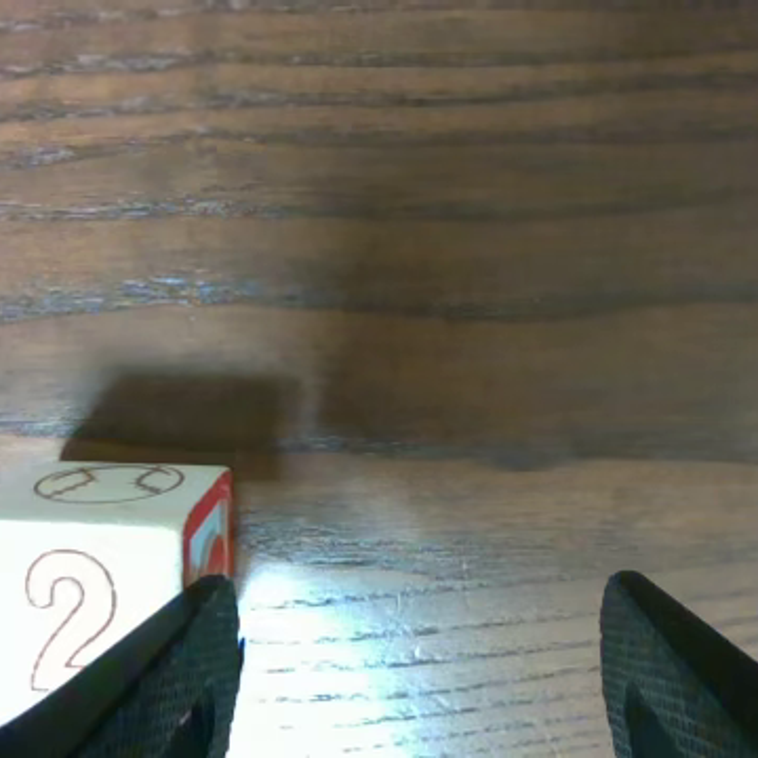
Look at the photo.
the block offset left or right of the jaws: left by 4.5 centimetres
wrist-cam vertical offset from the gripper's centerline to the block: up by 1.1 centimetres
